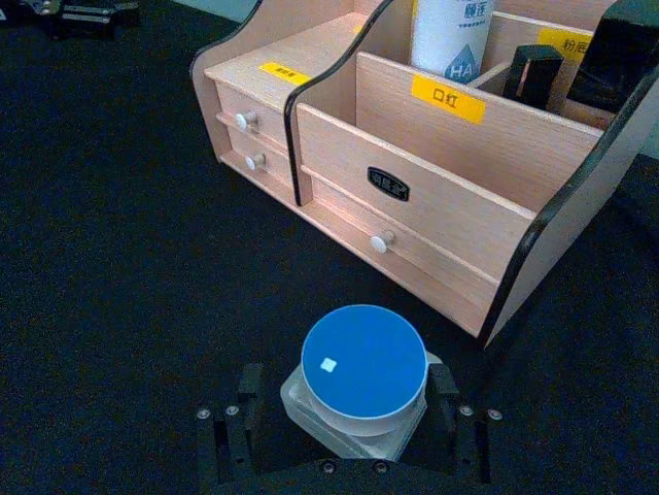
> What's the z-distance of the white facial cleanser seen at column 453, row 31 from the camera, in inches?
9.1 in
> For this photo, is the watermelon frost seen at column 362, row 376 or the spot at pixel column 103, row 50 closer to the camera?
the watermelon frost seen at column 362, row 376
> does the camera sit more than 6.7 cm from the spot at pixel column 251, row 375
yes
